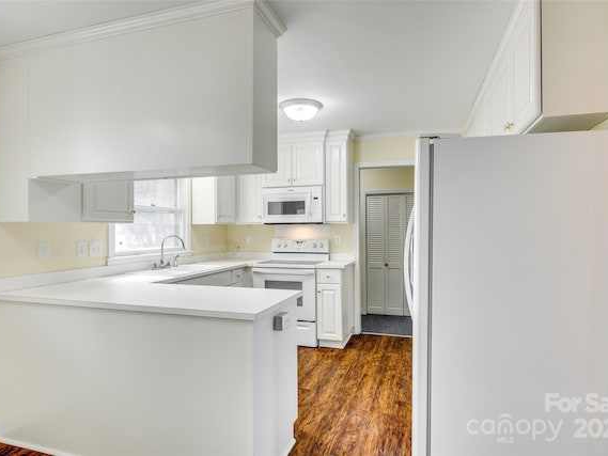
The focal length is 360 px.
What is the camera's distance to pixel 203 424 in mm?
1735

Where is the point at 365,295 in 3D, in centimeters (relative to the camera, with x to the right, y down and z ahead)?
(96, 103, 546)

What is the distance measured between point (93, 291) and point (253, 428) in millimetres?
1284

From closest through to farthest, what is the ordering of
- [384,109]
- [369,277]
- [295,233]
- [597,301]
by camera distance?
[597,301]
[384,109]
[295,233]
[369,277]

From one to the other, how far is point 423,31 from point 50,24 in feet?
6.55

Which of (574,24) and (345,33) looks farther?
(345,33)

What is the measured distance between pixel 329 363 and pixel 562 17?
9.97 feet

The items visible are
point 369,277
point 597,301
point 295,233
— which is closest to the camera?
point 597,301

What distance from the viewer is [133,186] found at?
2849 millimetres

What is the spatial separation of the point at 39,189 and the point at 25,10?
0.97 meters

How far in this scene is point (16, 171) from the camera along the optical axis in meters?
2.20

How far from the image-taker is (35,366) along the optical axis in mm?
2096

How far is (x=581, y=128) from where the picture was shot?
1708 millimetres

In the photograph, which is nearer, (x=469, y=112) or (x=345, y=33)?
(x=345, y=33)

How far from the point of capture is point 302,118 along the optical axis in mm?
3044

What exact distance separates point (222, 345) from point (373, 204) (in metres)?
4.05

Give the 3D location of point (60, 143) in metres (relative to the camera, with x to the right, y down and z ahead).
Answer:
(-1.39, -0.48, 2.08)

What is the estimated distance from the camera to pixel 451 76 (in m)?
2.55

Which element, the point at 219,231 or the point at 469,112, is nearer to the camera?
the point at 469,112

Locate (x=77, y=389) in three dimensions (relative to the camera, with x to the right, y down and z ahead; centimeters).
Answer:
(-124, 88, 199)

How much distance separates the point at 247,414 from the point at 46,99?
2061mm

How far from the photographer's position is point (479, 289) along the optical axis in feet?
4.87

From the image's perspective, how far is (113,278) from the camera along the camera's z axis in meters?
2.80
